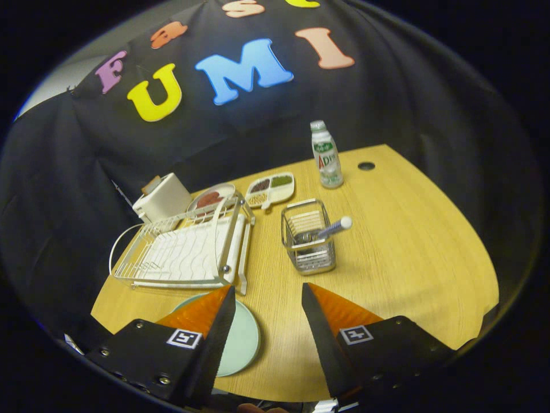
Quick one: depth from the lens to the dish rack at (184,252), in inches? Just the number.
17
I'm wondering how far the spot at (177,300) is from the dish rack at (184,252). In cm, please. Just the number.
16
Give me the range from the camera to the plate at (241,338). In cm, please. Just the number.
21
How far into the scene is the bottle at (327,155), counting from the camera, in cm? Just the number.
42
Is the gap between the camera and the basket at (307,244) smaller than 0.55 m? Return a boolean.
true
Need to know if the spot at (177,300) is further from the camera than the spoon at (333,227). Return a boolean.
true
